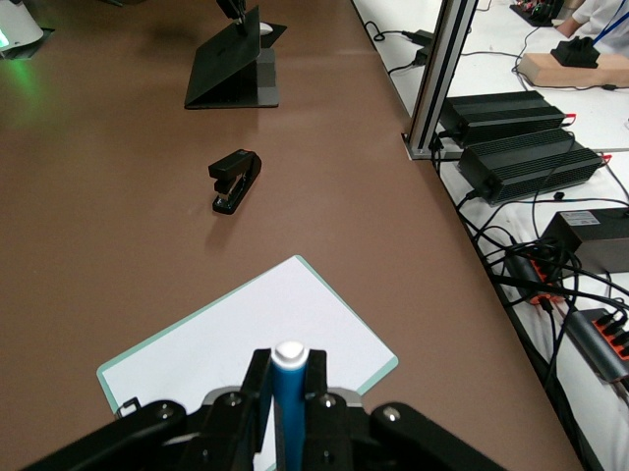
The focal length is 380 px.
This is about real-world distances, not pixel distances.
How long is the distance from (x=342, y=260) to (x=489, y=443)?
303mm

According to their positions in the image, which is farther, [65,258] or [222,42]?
[222,42]

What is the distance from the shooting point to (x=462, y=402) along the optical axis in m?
0.460

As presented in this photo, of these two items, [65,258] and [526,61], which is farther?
[526,61]

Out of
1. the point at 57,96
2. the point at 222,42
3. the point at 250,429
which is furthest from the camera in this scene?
the point at 222,42

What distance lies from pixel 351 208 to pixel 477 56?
0.825m

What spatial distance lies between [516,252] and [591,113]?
2.090ft

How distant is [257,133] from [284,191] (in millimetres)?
193

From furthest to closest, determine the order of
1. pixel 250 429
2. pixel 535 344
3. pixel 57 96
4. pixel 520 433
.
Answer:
1. pixel 57 96
2. pixel 535 344
3. pixel 520 433
4. pixel 250 429

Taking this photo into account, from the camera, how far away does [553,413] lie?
0.457m

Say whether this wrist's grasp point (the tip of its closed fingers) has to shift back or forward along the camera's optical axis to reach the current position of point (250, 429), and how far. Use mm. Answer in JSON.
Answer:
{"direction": "back", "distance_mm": 51}

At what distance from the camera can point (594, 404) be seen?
47.5 centimetres

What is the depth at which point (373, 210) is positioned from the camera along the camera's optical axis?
2.212 ft

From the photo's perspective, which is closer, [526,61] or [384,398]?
[384,398]

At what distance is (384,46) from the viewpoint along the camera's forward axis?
45.45 inches

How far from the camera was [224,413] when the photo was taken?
0.368ft

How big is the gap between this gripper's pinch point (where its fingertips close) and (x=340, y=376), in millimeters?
330

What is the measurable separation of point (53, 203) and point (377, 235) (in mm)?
553

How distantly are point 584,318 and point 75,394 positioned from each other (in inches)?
26.09

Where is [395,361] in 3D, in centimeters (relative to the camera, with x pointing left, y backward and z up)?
(-10.1, -48.9, -16.1)

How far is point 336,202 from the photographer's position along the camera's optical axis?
683 mm

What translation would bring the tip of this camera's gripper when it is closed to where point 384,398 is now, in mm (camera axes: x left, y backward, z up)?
(-93, -294, -136)

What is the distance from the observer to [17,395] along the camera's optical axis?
43.6 cm

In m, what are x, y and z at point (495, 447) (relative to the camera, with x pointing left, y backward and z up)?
(-0.204, -0.428, -0.240)

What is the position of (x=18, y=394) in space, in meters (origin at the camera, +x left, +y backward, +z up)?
(0.346, -0.437, -0.183)

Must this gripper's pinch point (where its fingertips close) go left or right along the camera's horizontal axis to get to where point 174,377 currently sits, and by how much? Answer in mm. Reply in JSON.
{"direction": "left", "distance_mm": 162}

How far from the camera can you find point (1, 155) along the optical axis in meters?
0.718
